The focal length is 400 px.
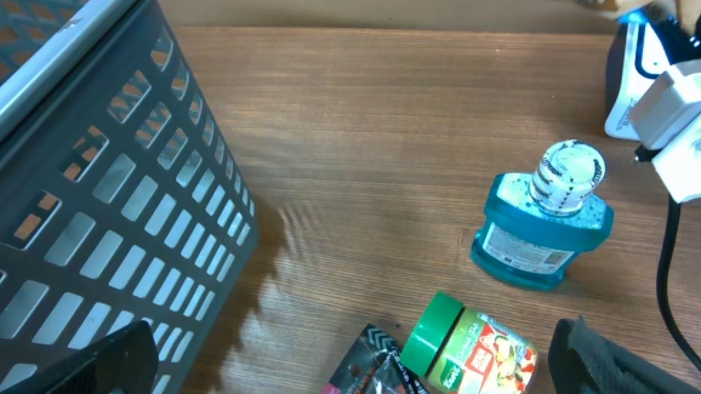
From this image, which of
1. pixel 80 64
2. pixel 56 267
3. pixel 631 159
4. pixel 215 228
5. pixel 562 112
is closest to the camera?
pixel 80 64

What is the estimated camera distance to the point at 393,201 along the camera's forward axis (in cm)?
41.3

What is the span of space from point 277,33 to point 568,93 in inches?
15.70

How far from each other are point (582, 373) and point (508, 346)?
0.691 ft

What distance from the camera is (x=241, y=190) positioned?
1.117ft

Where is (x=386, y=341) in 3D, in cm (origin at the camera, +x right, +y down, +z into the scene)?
(3.0, 12.1, 32.6)

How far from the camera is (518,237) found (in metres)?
0.267

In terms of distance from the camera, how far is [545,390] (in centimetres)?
30.8

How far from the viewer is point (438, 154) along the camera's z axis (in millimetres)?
432

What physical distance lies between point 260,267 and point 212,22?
1.399 ft

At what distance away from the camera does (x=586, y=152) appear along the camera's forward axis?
209 mm

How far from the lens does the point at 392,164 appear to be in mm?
435

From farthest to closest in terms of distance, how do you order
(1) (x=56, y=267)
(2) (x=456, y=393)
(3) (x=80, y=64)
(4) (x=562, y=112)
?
1. (4) (x=562, y=112)
2. (2) (x=456, y=393)
3. (1) (x=56, y=267)
4. (3) (x=80, y=64)

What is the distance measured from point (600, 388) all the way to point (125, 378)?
0.097m

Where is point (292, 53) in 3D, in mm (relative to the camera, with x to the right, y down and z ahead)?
(-80, -199, 551)

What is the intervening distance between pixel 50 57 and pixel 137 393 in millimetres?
133

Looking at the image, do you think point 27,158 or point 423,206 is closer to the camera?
point 27,158

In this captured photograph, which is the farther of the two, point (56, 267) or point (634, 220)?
point (634, 220)

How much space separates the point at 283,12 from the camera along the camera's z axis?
0.574 m

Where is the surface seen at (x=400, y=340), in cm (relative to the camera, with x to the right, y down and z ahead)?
(4.5, 12.7, 34.5)

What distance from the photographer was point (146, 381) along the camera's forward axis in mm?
91

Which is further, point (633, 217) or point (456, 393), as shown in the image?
point (633, 217)

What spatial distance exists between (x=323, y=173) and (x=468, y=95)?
0.644ft
